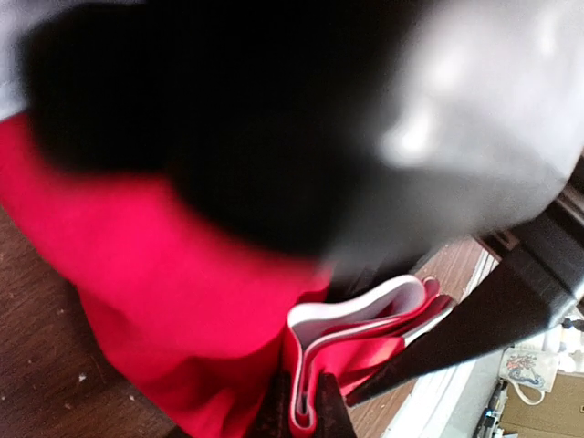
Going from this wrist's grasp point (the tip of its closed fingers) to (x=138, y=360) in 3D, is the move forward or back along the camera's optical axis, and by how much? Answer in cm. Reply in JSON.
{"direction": "back", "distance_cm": 2.7}

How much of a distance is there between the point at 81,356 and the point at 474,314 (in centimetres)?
10.0

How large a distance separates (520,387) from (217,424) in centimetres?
76.3

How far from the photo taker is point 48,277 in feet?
0.190

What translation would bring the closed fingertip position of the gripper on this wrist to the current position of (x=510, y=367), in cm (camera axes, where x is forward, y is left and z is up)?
(44.9, -48.1, -26.8)

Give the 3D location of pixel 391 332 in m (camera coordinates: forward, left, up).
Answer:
(0.102, -0.032, -0.037)

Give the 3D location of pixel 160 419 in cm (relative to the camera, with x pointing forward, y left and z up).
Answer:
(7.7, 4.4, -6.0)

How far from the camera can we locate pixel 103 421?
6.4 cm

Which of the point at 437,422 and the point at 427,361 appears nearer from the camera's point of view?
the point at 427,361

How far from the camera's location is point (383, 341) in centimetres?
10.0

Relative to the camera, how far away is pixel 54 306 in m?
0.059

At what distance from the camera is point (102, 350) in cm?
6.5

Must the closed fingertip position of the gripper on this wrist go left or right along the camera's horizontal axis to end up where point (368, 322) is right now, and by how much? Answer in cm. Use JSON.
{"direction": "right", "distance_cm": 2.2}

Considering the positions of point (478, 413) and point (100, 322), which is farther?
point (478, 413)

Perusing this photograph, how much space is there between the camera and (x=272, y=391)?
0.257 feet

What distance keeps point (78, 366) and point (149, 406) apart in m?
0.026

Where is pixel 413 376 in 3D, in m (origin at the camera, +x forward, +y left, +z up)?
(0.075, -0.032, -0.042)

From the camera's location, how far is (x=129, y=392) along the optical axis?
0.071 m

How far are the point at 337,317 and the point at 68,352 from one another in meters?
0.082

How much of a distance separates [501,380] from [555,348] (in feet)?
0.520

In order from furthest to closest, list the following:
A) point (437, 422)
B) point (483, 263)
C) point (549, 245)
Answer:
point (483, 263) > point (437, 422) > point (549, 245)

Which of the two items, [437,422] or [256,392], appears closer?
[256,392]

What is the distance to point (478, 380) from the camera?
1.254 ft

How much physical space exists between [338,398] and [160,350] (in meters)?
0.049

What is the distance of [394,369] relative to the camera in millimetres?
80

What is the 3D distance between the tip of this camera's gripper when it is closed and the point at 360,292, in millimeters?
37

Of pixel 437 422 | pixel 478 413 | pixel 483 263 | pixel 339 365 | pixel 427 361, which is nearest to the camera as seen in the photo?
pixel 427 361
